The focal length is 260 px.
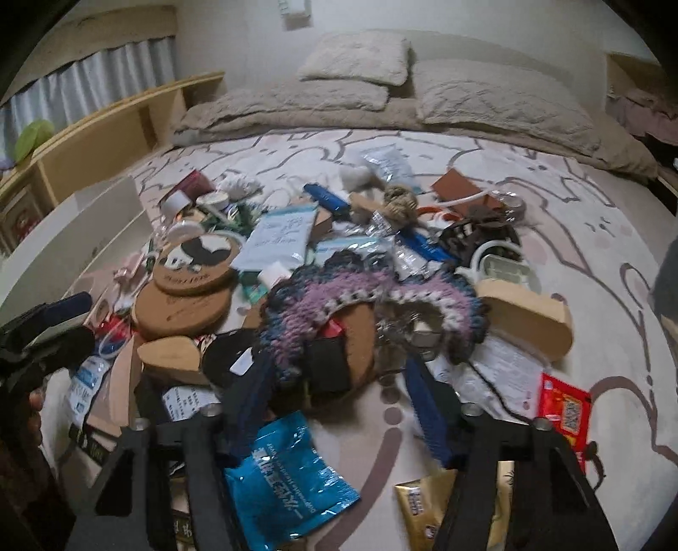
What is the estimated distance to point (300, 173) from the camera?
0.41 m

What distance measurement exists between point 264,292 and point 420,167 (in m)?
0.37

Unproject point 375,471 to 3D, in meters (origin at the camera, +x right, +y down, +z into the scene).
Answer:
(0.019, 0.101, 0.122)

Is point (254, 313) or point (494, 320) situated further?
point (254, 313)

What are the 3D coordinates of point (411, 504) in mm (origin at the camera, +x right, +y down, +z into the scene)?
(32, 97, 87)

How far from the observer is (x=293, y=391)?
138 mm

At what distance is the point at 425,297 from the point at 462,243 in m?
0.11

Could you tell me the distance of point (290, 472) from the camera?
0.11 metres

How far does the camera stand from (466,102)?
21.67 inches

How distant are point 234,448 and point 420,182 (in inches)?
16.26

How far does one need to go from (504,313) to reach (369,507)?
0.481 ft

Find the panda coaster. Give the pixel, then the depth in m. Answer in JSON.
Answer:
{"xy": [194, 258], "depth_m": 0.233}

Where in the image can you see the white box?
(84, 225)

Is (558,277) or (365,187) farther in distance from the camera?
(365,187)

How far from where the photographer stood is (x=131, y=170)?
0.66 m

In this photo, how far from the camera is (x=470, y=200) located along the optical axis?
10.65 inches

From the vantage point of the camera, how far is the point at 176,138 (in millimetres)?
771

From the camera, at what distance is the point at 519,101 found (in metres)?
0.50

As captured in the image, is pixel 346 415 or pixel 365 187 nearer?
pixel 346 415
